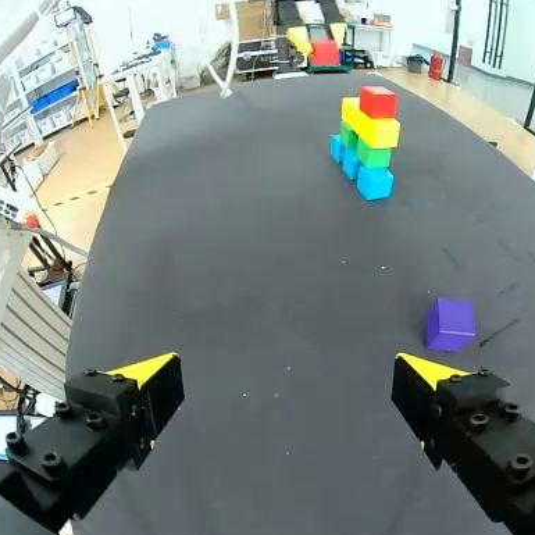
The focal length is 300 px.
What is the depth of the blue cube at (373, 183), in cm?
34.3
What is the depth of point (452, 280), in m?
0.247
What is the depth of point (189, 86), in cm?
328.8
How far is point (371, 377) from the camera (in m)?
0.194
